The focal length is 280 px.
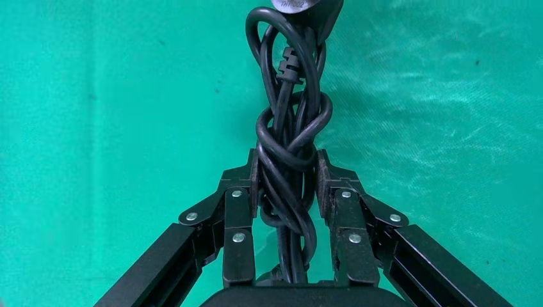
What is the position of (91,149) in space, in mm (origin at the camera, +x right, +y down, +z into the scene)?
(-132, -6, 202)

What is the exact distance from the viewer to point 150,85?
0.184 meters

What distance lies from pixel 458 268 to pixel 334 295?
4.5cm

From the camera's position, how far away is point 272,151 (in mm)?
140

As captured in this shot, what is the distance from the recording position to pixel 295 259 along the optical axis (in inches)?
5.99

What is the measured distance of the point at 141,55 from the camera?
0.591 feet

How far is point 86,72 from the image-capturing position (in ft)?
0.620

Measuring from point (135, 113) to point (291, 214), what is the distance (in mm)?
127

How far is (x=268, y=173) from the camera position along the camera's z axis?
5.70 inches

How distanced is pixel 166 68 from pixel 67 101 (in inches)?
3.21

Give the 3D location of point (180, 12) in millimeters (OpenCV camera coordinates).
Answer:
(-57, -90, 172)

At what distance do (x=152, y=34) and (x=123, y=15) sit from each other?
0.023 m

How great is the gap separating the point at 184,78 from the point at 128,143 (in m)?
0.063

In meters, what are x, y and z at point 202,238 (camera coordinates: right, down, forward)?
(-0.027, 0.032, 0.108)

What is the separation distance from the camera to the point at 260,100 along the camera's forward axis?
17.7 centimetres

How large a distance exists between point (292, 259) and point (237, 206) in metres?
0.061

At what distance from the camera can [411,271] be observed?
3.85 inches

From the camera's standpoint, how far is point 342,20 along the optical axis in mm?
171
